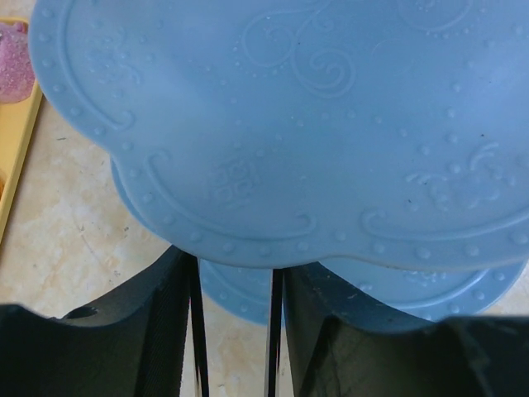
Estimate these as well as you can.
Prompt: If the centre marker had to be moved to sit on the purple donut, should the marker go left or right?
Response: left

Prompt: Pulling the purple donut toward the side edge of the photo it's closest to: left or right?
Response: left

